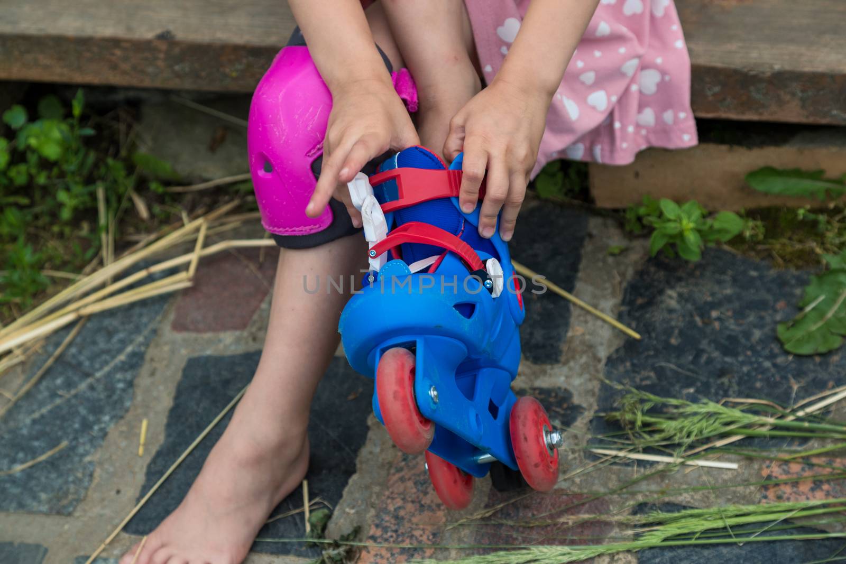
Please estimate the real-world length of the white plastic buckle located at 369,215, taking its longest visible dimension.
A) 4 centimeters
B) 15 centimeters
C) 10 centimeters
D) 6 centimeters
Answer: D
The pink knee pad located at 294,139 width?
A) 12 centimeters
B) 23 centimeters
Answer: A
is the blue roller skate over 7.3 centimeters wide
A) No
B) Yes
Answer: B
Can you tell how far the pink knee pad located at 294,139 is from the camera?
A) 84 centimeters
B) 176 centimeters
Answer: A
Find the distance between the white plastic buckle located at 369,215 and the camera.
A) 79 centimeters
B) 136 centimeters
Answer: A
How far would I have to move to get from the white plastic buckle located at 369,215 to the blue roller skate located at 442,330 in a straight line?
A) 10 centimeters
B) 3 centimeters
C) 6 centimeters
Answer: A
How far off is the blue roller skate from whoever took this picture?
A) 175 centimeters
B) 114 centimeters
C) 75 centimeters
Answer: C
